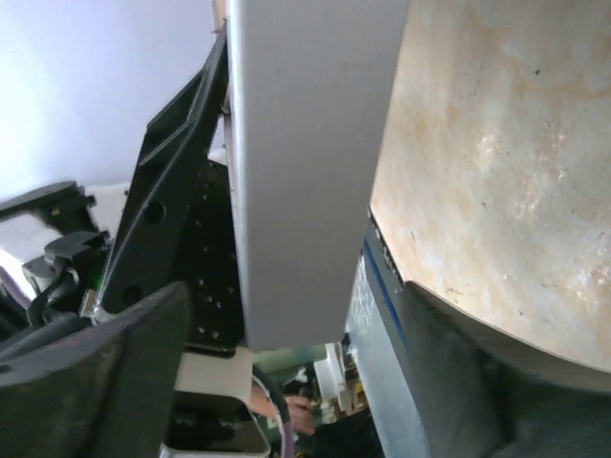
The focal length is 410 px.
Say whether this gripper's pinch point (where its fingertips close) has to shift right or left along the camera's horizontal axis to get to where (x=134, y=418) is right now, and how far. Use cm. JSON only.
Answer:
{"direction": "left", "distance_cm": 3.7}

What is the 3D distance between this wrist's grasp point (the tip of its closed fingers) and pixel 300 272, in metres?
0.038

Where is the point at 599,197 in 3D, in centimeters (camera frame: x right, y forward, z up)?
(9.5, 13.2, 1.0)

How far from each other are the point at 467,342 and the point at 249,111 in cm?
6.7

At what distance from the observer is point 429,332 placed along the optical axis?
0.113 metres

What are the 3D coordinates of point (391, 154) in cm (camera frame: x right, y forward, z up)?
(7.0, 33.4, 6.1)

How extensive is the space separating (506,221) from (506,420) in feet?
0.454

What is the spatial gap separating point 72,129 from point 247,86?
0.914 metres

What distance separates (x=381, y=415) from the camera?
2.279 ft

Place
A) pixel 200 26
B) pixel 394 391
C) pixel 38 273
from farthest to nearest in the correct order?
pixel 200 26, pixel 394 391, pixel 38 273

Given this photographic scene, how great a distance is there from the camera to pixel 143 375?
101 millimetres

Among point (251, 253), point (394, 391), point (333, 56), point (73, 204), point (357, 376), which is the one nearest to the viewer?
point (333, 56)

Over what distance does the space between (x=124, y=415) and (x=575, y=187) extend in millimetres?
153

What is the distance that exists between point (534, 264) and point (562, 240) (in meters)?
0.025

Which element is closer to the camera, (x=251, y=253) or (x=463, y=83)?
(x=251, y=253)

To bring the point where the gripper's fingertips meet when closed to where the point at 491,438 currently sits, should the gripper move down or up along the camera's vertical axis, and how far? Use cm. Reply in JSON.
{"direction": "down", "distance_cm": 1.8}

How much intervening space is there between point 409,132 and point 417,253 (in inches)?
3.94

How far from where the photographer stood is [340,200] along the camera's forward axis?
0.097 metres

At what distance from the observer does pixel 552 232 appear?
15.9 cm

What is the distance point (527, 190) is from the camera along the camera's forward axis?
0.169 m

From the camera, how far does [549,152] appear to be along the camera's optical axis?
0.490 feet

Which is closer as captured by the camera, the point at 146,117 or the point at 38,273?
the point at 38,273

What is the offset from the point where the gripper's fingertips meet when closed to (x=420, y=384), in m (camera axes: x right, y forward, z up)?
(0.037, -0.028, -0.024)

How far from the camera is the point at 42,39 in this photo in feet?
2.338

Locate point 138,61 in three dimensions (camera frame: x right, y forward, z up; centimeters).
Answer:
(-31.4, 77.7, 31.6)

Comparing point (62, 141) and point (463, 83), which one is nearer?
point (463, 83)

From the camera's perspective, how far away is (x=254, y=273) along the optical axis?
111 millimetres
